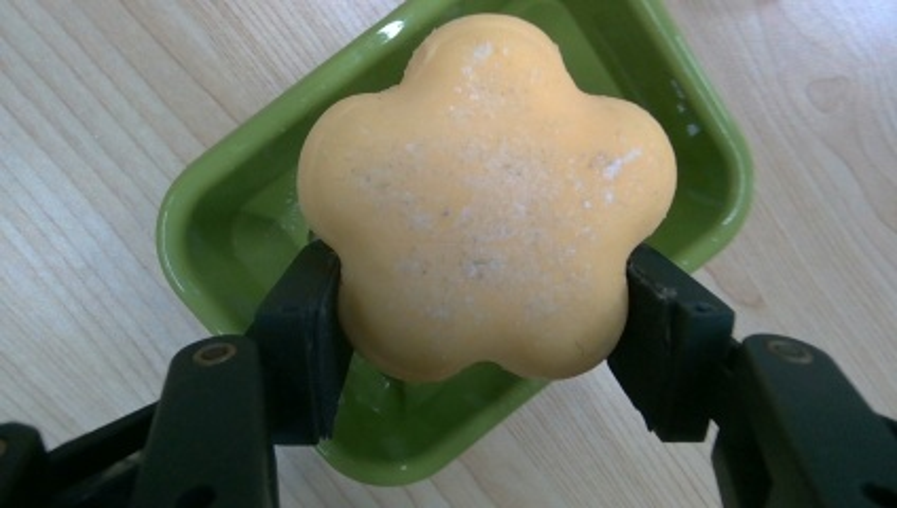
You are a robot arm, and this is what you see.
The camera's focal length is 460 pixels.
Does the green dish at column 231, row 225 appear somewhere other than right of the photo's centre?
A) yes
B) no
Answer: A
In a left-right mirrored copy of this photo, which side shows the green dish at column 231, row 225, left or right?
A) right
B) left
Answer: A
